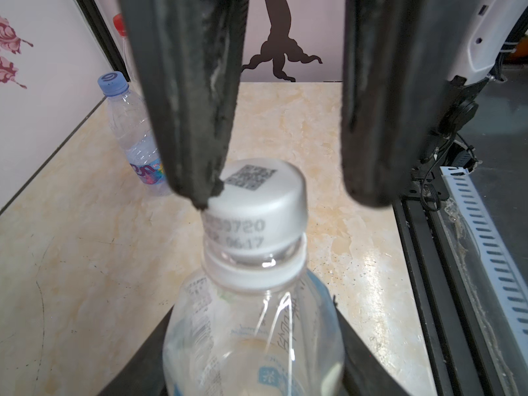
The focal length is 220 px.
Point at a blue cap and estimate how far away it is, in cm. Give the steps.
Pixel: (114, 85)
Edge pixels: (101, 89), (124, 78)
Size in the image = √((124 − 101)² + (89 − 78)²) = 25 px
Real size ≈ 3.0 cm
Distance from the camera = focal length × real size ÷ size in the image = 220 × 3.0 ÷ 25 = 26.4 cm
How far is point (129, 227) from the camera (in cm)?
37.6
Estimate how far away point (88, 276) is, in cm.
33.3
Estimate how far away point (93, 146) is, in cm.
51.2
